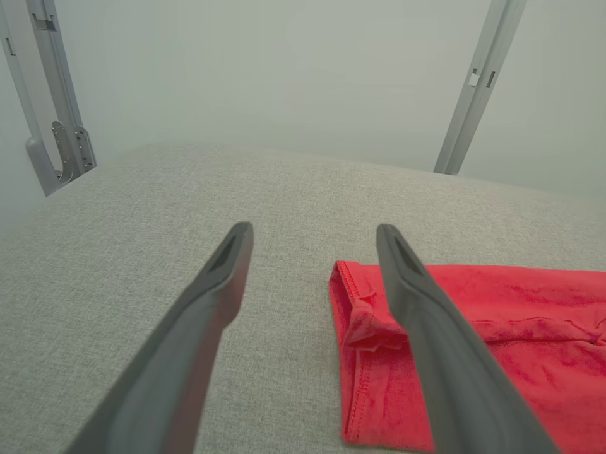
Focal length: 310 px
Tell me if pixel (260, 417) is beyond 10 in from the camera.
nope
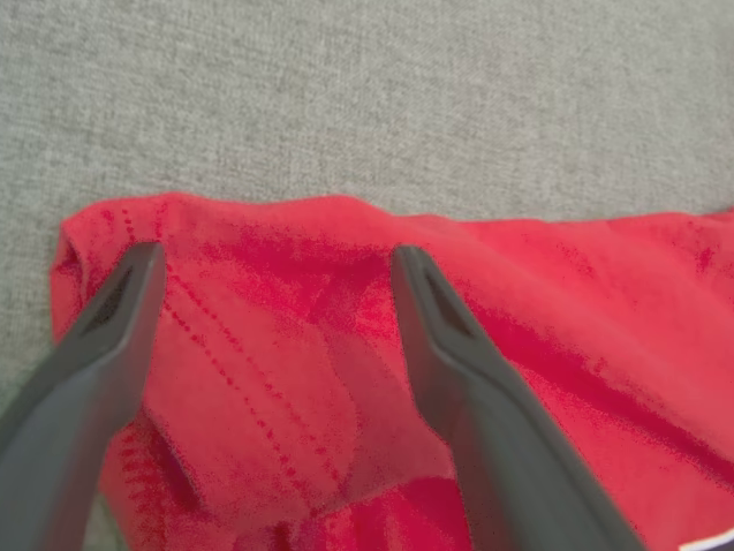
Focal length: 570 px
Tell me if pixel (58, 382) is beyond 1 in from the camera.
yep
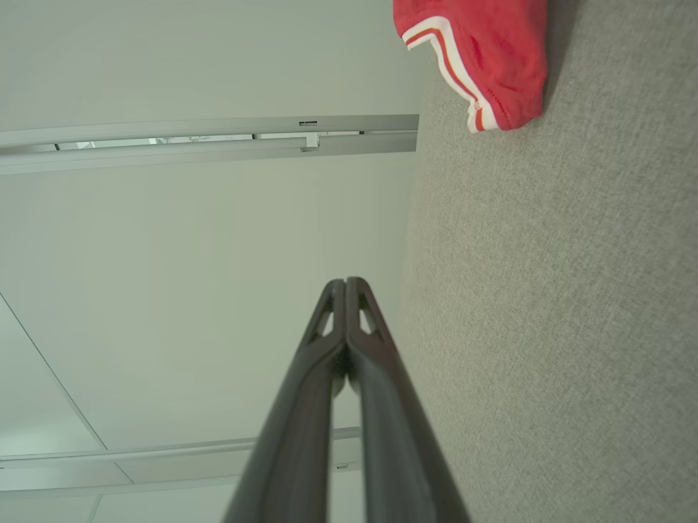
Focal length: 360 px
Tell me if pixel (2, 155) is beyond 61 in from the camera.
nope
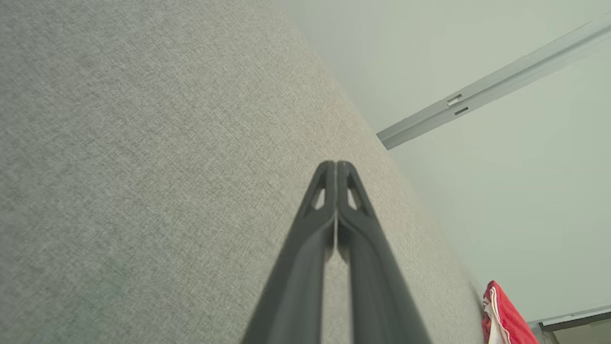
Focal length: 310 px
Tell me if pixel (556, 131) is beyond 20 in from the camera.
yep
